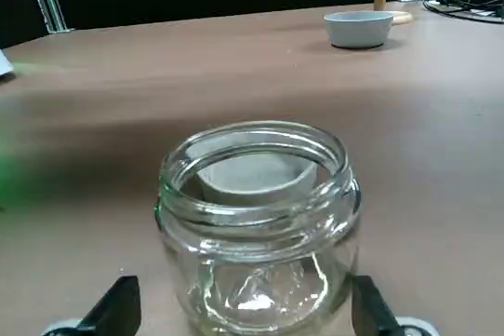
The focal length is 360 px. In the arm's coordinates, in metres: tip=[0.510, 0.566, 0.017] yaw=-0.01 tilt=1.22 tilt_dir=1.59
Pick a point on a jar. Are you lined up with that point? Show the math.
Jar: pixel (263, 271)
Spot straight below the gripper: (248, 280)
Offset right in the image ~ 0.006 m
Offset up in the image ~ 0.004 m
Image right, in the arm's axes = (cos(yaw), sin(yaw)) = (cos(-0.01), sin(-0.01)) = (1.000, -0.010)
Image up, in the arm's axes = (-sin(yaw), cos(yaw)) = (0.010, 1.000)
Move = offset right * image right + offset up * image up = 0.006 * (1.000, -0.010) + 0.004 * (0.010, 1.000) = (0.006, 0.004) m
Target = tip + move = (0.510, 0.566) + (0.006, 0.004) = (0.516, 0.570) m
Length of the move = sqrt(0.006**2 + 0.004**2) = 0.007 m
Lined up (within 0.02 m)? 0.007 < 0.02, so yes
